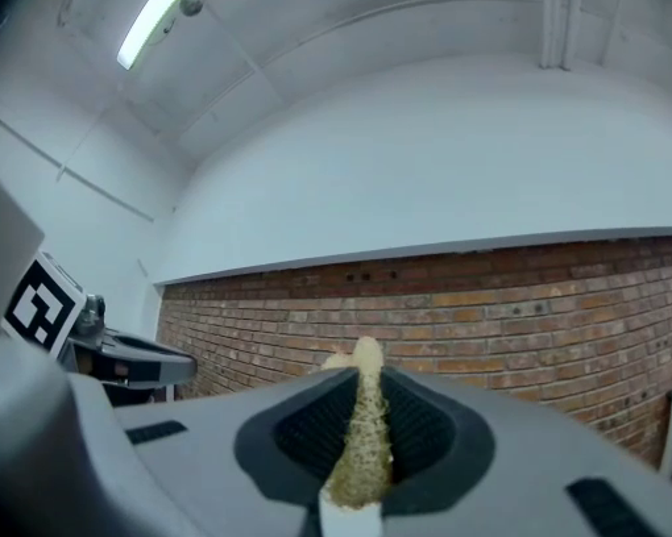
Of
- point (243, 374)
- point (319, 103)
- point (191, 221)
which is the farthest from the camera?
point (191, 221)

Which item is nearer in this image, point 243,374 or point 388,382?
point 388,382

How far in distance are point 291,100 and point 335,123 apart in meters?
0.85

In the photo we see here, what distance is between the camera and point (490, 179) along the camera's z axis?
548 mm

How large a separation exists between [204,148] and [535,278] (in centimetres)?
322.8

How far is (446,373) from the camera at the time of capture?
0.56 m

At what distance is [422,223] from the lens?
63.0 cm

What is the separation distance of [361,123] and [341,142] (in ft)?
0.58

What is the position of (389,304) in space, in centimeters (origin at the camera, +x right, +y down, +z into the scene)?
(20.2, 14.1, 73.7)

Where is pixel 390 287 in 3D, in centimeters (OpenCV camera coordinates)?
(21.3, 7.6, 75.6)

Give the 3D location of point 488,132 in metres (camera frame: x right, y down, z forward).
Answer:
(0.633, -0.603, 0.601)

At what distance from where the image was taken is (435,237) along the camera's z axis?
23.33 inches

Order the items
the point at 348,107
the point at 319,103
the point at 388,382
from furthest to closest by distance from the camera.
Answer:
the point at 319,103
the point at 348,107
the point at 388,382

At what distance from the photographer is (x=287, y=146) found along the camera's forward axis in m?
1.24

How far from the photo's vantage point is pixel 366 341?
4.96 inches

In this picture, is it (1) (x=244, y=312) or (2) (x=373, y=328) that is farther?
(1) (x=244, y=312)

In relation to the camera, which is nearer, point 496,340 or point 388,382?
point 388,382

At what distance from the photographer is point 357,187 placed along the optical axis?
815mm

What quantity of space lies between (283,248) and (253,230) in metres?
0.29

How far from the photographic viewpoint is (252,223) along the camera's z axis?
3.622 feet

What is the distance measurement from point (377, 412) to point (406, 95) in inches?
55.98

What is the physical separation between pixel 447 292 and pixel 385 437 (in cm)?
66.8

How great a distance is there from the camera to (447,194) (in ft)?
2.02
